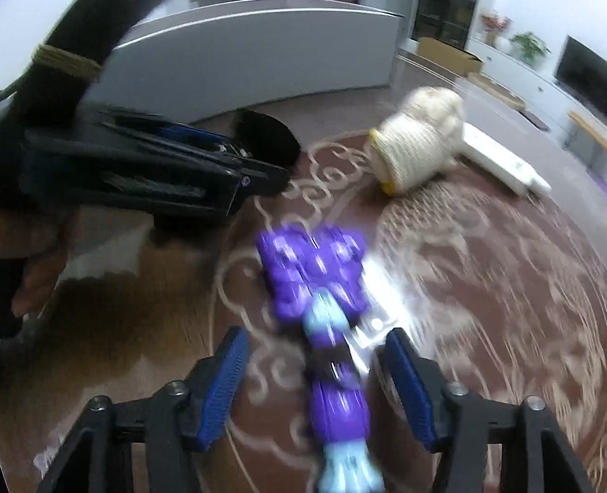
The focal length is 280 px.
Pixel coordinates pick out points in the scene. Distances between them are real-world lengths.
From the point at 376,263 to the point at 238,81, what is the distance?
6.00 inches

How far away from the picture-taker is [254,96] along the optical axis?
0.614 feet

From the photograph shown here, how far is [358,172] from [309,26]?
0.119 meters

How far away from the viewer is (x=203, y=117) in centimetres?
17.6

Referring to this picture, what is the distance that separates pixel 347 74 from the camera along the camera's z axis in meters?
0.212

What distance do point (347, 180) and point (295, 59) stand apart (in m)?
0.108

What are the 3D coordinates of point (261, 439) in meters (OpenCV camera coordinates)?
(-0.015, 0.068, 0.083)

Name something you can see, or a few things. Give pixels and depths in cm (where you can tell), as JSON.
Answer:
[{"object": "purple toy", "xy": [324, 312]}, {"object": "round brown table", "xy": [539, 358]}, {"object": "grey box", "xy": [264, 51], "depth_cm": 16.1}]

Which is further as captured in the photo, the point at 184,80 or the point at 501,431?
the point at 184,80

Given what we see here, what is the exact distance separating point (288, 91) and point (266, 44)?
0.047 m

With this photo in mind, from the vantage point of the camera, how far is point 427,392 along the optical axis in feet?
0.214

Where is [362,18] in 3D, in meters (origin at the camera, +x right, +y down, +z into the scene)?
(0.045, -0.187, 0.172)

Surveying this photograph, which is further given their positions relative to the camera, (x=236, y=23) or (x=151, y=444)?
(x=236, y=23)

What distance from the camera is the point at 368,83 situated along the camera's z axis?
0.232 meters

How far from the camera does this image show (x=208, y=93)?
6.49 inches

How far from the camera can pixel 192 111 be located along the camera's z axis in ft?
0.551

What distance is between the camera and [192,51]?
135 mm

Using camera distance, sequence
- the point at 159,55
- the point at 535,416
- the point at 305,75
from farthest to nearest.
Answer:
the point at 305,75
the point at 159,55
the point at 535,416
